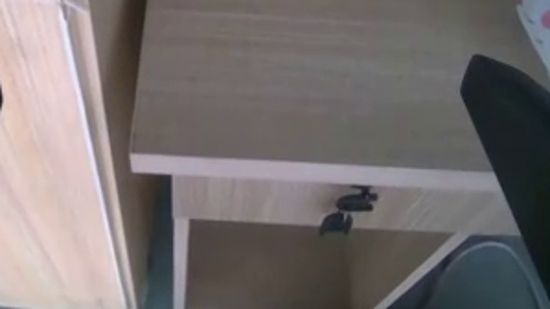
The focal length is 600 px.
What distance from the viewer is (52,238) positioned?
0.664 meters

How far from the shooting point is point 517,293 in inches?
46.86

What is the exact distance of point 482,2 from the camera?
533 millimetres

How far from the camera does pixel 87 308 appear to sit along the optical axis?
3.036ft

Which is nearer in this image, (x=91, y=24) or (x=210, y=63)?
(x=91, y=24)

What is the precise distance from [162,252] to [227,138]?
709 millimetres

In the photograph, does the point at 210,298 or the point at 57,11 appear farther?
the point at 210,298

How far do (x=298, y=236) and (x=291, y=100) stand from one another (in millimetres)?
616

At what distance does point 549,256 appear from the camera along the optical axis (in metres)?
0.112

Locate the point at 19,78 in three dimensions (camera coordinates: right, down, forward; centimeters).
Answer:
(-17.8, -5.2, 39.9)

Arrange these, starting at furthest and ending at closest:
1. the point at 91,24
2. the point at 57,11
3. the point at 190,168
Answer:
the point at 190,168, the point at 91,24, the point at 57,11

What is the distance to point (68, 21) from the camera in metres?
0.354

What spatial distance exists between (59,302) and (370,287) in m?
0.456

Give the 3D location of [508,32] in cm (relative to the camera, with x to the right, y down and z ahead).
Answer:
(18.2, -9.9, 52.0)

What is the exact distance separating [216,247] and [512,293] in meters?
0.549

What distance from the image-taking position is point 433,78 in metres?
0.484

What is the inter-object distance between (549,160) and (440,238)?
1.915 feet

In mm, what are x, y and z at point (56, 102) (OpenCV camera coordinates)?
(-160, -37, 425)

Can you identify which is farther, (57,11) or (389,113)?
(389,113)

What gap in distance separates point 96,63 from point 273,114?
13.0cm

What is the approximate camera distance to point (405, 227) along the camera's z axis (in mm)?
576

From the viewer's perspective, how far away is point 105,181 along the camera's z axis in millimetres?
549

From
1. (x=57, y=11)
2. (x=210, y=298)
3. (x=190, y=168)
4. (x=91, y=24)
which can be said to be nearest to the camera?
(x=57, y=11)
